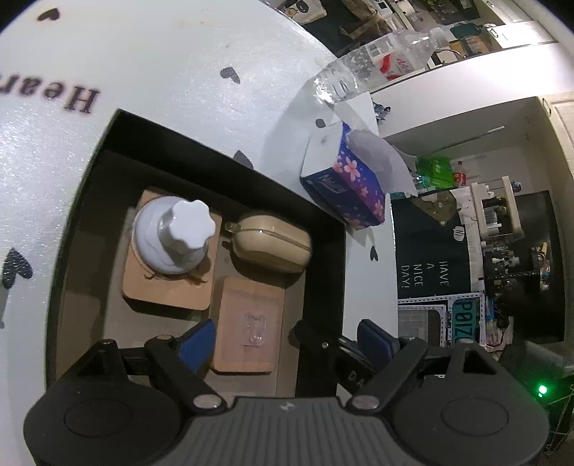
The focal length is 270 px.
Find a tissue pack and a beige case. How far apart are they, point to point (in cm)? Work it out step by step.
Tissue pack: at (332, 170), depth ≈ 25.9 cm
Beige case: at (268, 241), depth ≈ 19.4 cm
Gap across the image ≈ 9.8 cm
Depth gap = 25.9 - 19.4 = 6.5 cm
Total distance = sqrt(gap across the image^2 + depth gap^2) = sqrt(9.8^2 + 6.5^2) = 11.8 cm
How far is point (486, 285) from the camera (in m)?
1.053
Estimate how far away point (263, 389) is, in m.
0.218
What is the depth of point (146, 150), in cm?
14.0
